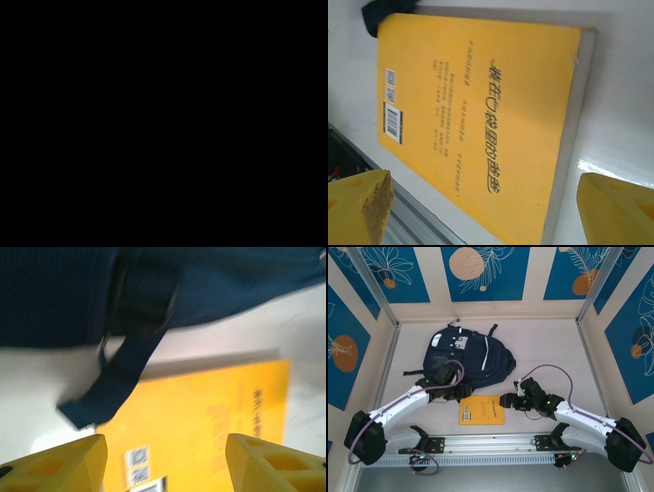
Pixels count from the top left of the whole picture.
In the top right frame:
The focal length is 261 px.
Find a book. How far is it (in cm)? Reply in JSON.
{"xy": [483, 117], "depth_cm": 17.4}
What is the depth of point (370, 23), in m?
0.259
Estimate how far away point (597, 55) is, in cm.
13.6
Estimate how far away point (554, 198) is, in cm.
14.9
